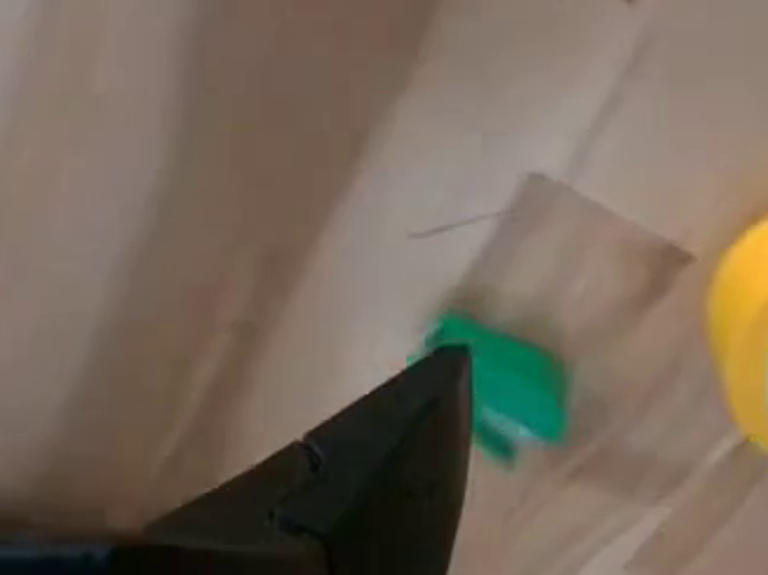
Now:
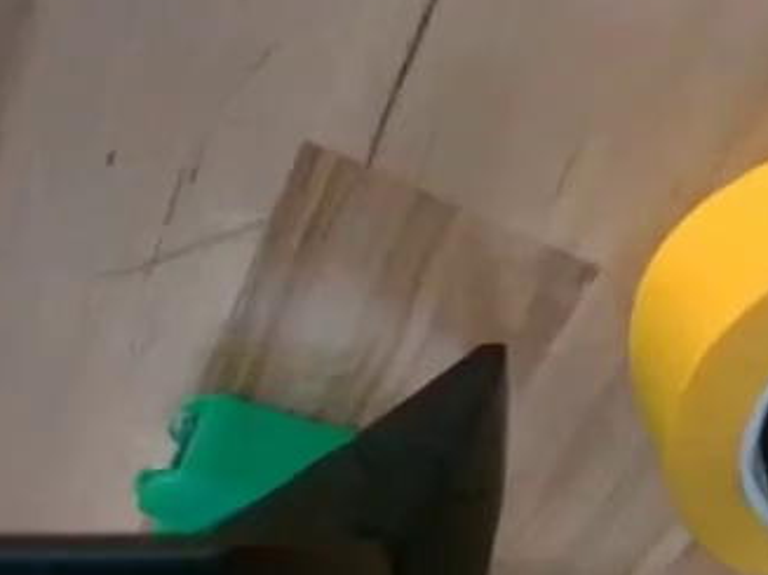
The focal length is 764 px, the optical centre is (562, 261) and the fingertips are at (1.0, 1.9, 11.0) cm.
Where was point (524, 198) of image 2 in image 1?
[656, 211]
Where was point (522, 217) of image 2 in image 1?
[653, 222]
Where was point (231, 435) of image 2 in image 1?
[465, 339]
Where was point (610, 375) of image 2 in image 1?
[692, 327]
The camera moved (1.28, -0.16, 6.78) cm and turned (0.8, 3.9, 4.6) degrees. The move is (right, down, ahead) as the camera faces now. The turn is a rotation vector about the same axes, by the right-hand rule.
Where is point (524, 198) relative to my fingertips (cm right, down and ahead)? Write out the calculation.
In image 1: (656, 211)
Lens distortion: small
Without the rotation = (656, 211) rotated by (-0.8, -3.9, -4.6) degrees = (600, 217)
Disparity in x = 600 − 524 = 76 px
Pixels from centre = 600 − 562 = 38 px
Depth = (focal length × move right − pixels from centre × move ahead) / disparity = (764 × 1.28 − 38 × 6.78) / 76 = (977.92 − 257.64) / 76 = 720.28 / 76 = 9.5 cm
Right of the camera = (x − centre x) × depth / focal length = (524 − 562) × 9.5 / 764 = -0.5 cm
Down from the camera = (y − centre y) × depth / focal length = (198 − 261) × 9.5 / 764 = -0.8 cm
Offset = (right, down, depth) − fingertips = (-0.5, -0.8, 9.5) − (1.0, 1.9, 11.0) = (-1.5, -2.7, -1.5) cm
Between the fingers? no
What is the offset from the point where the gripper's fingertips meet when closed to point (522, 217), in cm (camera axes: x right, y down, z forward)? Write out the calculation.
In image 1: (653, 222)
Lens distortion: small
Without the rotation = (653, 222) rotated by (-0.8, -3.9, -4.6) degrees = (598, 228)
Disparity in x = 598 − 522 = 76 px
Pixels from centre = 598 − 562 = 36 px
Depth = (focal length × move right − pixels from centre × move ahead) / disparity = (764 × 1.28 − 36 × 6.78) / 76 = (977.92 − 244.08) / 76 = 733.84 / 76 = 9.7 cm
Right of the camera = (x − centre x) × depth / focal length = (522 − 562) × 9.7 / 764 = -0.5 cm
Down from the camera = (y − centre y) × depth / focal length = (217 − 261) × 9.7 / 764 = -0.6 cm
Offset = (right, down, depth) − fingertips = (-0.5, -0.6, 9.7) − (1.0, 1.9, 11.0) = (-1.5, -2.5, -1.3) cm
Between the fingers? no
